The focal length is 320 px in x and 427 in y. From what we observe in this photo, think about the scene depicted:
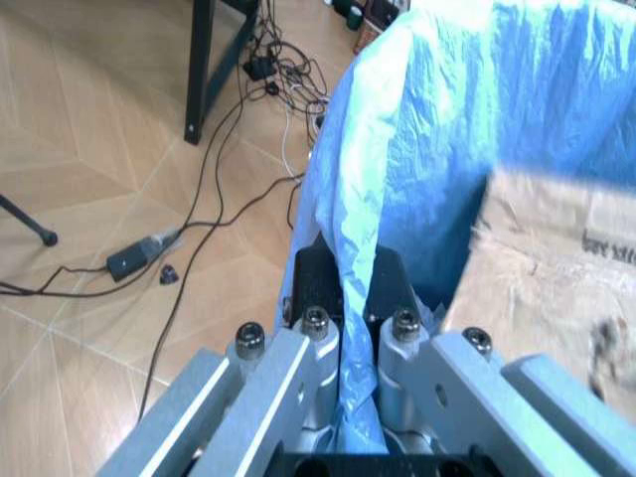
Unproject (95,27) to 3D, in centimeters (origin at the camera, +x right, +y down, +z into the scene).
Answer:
(-92.0, -66.7, 132.5)

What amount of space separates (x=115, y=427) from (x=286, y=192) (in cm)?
80.2

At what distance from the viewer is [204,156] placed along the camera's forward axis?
1.221 metres

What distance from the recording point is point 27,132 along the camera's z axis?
100.2 cm

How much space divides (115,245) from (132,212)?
10.5 cm

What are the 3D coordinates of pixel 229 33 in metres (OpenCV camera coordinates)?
(-0.459, -0.810, 1.665)

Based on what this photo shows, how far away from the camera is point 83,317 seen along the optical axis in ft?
2.710

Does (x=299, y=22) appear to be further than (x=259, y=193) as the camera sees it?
Yes

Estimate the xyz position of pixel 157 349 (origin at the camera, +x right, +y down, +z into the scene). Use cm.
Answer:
(-42.7, 21.5, 85.6)

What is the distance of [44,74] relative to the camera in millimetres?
1128

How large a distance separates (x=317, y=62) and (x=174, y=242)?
1.230 metres

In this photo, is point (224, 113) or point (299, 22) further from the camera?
point (299, 22)

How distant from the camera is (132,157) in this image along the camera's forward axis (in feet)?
3.619

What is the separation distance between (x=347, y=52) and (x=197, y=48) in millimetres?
1282

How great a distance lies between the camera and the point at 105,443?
72.7 centimetres

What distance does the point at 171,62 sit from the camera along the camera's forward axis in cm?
139.8

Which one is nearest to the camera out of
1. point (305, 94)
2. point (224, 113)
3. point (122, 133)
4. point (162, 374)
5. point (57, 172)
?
point (162, 374)

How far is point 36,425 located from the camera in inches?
27.53

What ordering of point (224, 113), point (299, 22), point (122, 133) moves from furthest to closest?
point (299, 22) > point (224, 113) > point (122, 133)

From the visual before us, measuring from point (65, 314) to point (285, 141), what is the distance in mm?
925

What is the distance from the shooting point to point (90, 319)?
830mm

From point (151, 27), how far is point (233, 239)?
936 mm

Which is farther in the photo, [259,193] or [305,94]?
[305,94]
